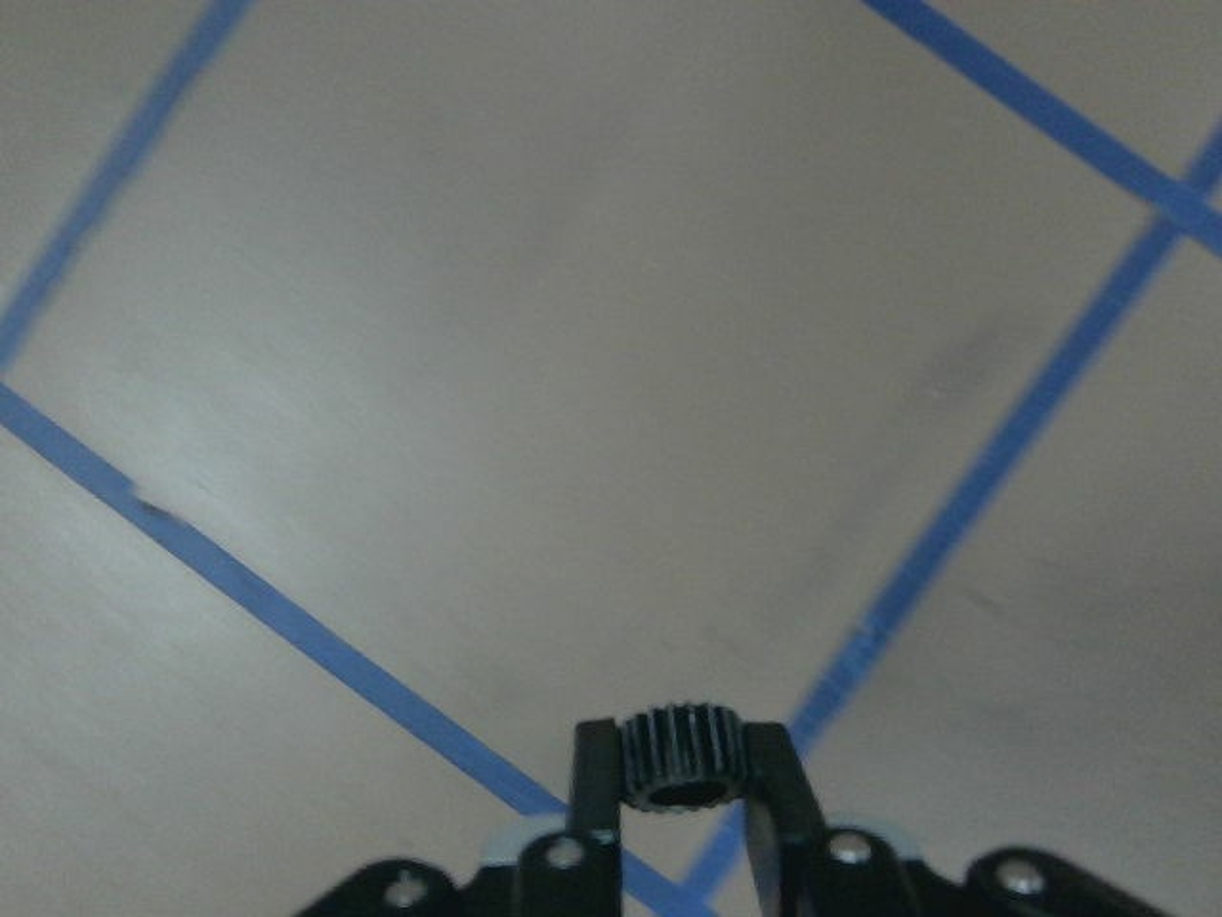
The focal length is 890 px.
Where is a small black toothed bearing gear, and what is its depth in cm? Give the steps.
Location: (684, 763)
Opposite edges: (626, 759), (744, 755)
Size in pixels = √((744 − 626)² + (759 − 755)²) = 118 px
True size ≈ 1.9 cm
Distance from the camera = focal length × true size ÷ size in pixels = 890 × 1.9 ÷ 118 = 14.3 cm
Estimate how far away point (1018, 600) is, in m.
0.243
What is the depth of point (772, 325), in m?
0.243
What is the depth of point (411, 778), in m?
0.250
